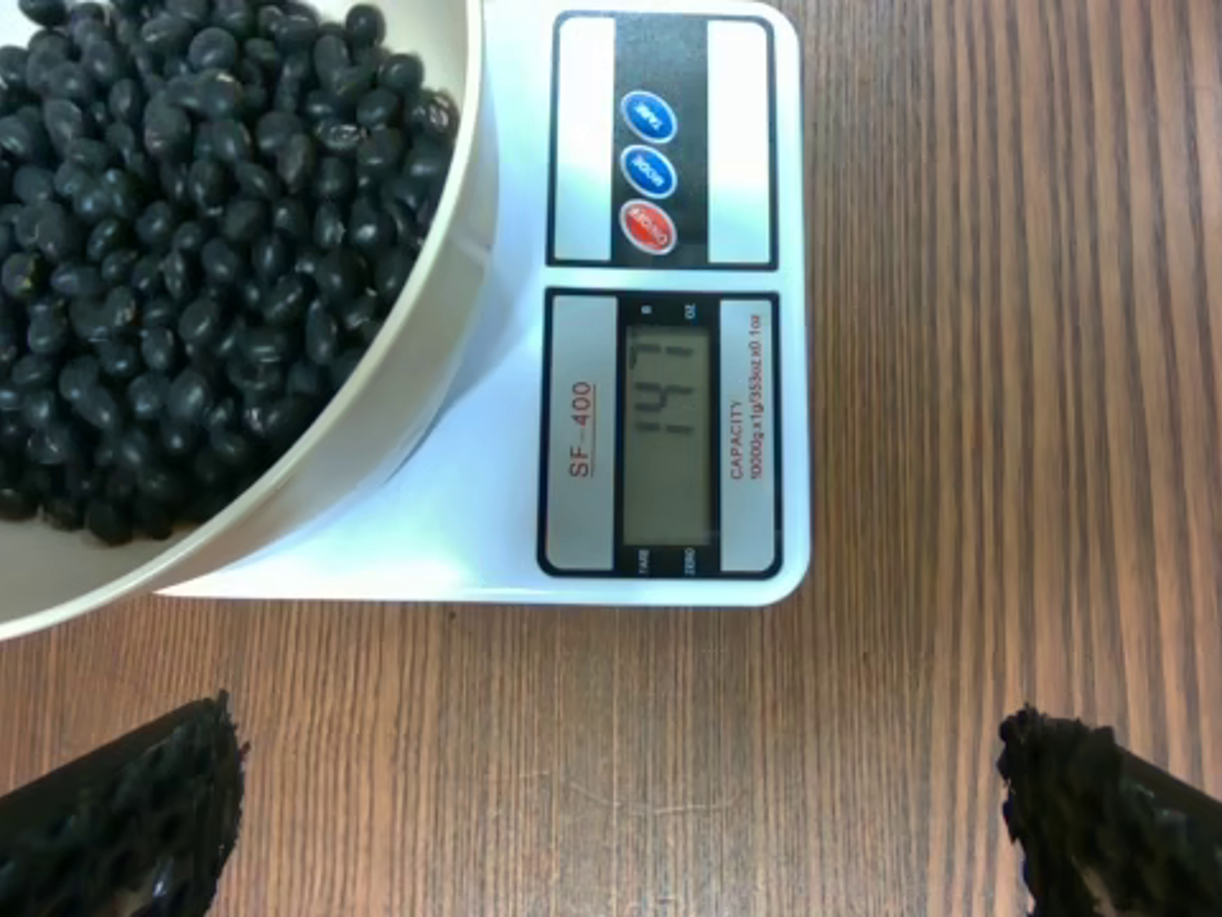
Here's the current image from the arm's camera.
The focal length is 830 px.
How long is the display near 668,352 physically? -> 5.2 cm
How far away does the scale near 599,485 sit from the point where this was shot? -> 19.1 cm
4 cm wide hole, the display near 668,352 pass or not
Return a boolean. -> True
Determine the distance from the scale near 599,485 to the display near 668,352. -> 3.5 cm
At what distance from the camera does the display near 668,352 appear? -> 19.6 cm
